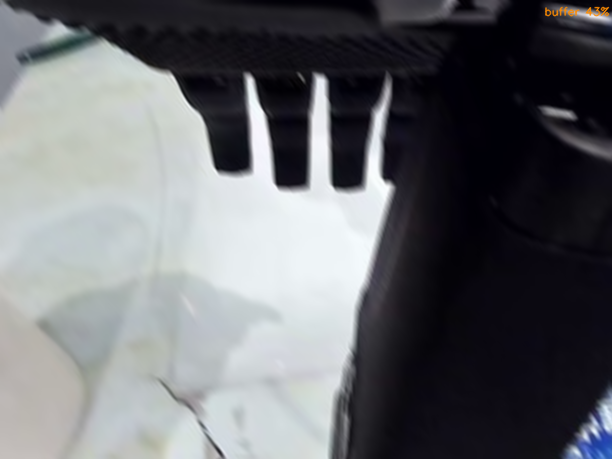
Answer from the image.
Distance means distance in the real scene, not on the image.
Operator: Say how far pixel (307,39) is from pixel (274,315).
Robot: 21.5 cm
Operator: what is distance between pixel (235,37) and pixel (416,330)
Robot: 5.1 cm
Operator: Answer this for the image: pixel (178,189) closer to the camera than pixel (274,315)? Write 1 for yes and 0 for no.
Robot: 0
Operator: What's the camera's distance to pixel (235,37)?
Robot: 6.9 cm
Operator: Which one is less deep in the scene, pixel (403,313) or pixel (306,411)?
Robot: Pixel (403,313)
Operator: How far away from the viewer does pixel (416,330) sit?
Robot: 7.1 cm
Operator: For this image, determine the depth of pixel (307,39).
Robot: 7.0 cm
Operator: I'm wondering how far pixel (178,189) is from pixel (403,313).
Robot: 31.2 cm
